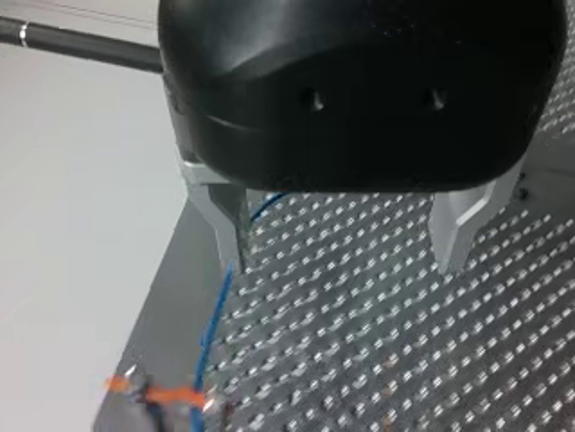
### Find the depth of point [76, 360]. I need it in centimeters. Number only.
36.0

### Need depth of point [150, 29] from the camera. I need it in centimeters. Number only.
66.0

### Looking at this photo, is point [63, 74] or point [18, 357] farther from where the picture was taken?
point [63, 74]

